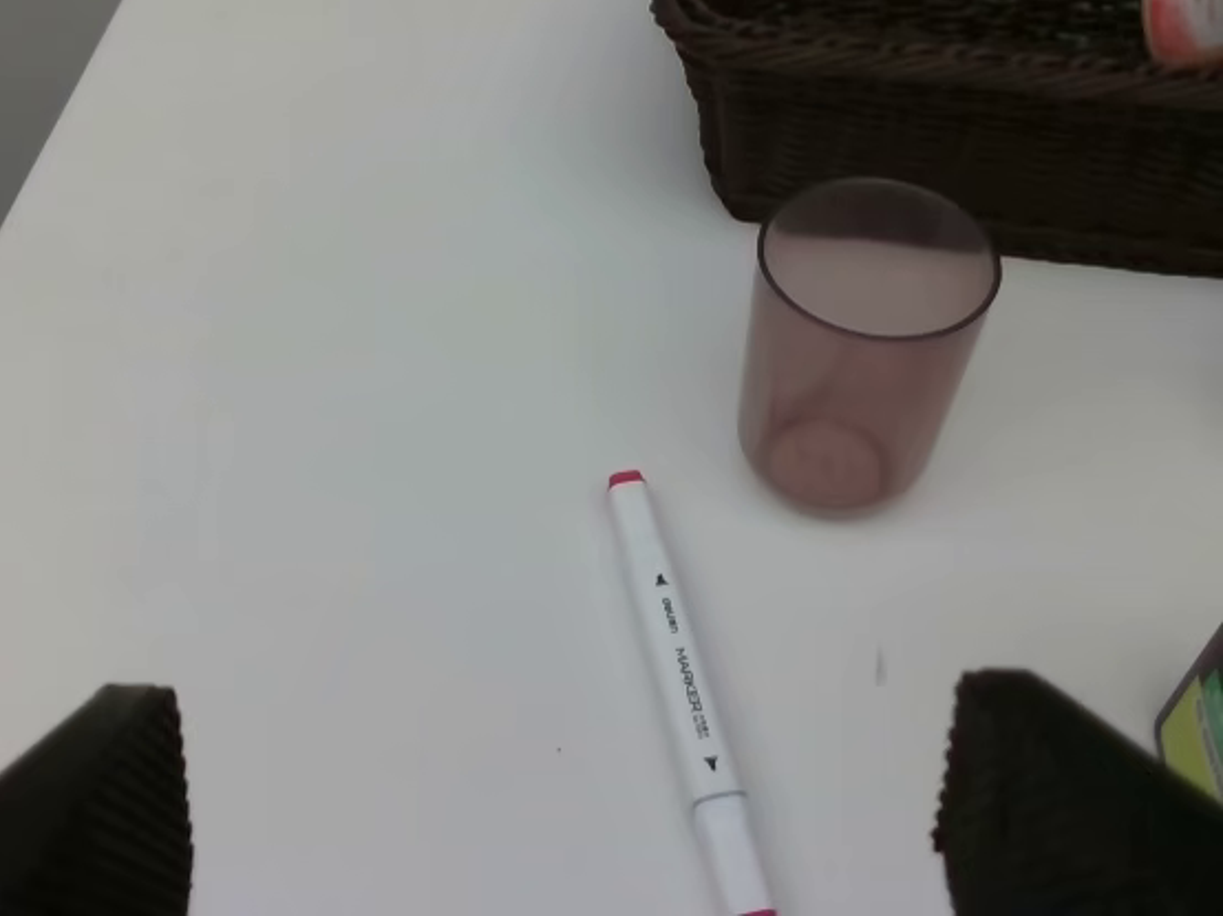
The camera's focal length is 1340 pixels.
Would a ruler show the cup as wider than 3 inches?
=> No
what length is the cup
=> 4 inches
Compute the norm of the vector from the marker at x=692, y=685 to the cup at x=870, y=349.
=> 4 inches
